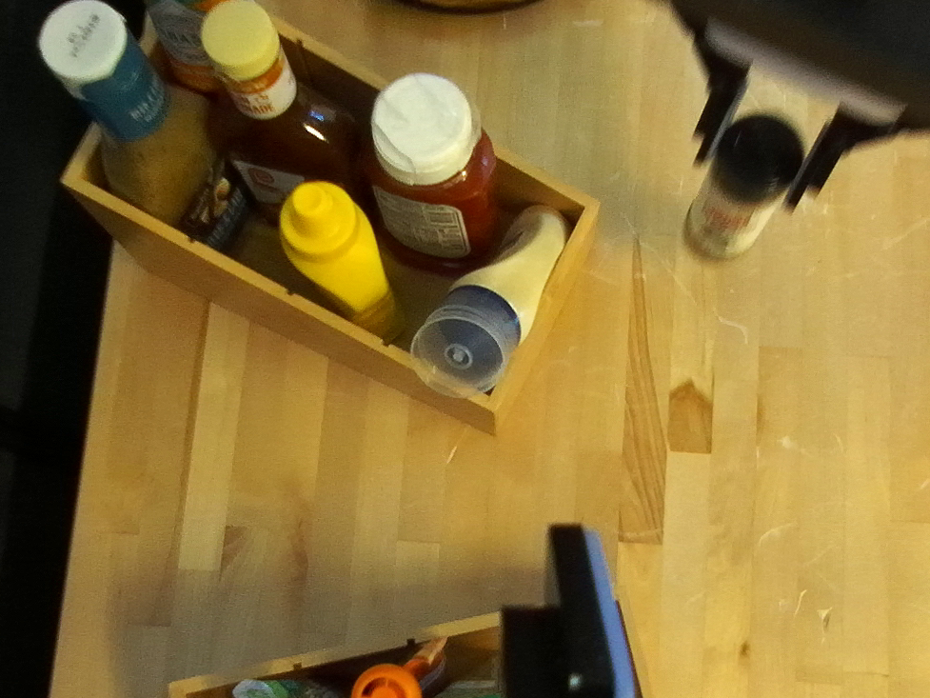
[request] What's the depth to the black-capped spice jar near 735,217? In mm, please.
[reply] Roughly 548 mm from the viewpoint.
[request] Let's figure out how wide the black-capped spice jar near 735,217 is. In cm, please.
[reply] The black-capped spice jar near 735,217: about 4.2 cm.
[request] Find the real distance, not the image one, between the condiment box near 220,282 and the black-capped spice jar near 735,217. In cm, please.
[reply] Roughly 30.2 cm.
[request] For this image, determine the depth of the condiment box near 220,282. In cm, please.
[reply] Looks like 60.8 cm.
